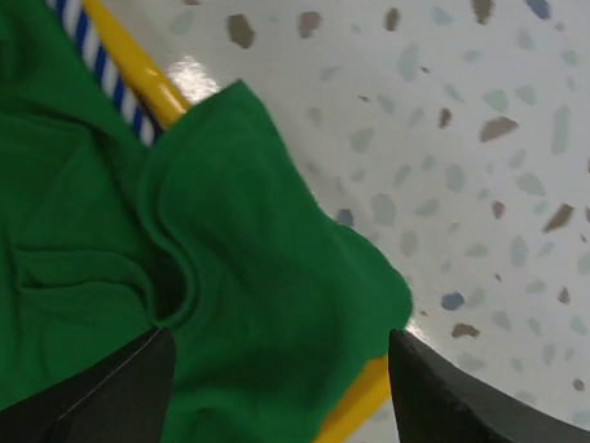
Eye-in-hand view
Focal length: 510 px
TCP approach offset of the striped cloth near (96, 62) (inches) ... 5
TCP approach offset of the green cloth near (47, 237) (inches) ... 3
the green cloth near (47, 237) offset left or right of the fingertips (inches; positive means left) ... +4
fingertip-to-striped cloth near (96, 62) lateral offset (inches; use signs: + is left) ... +3
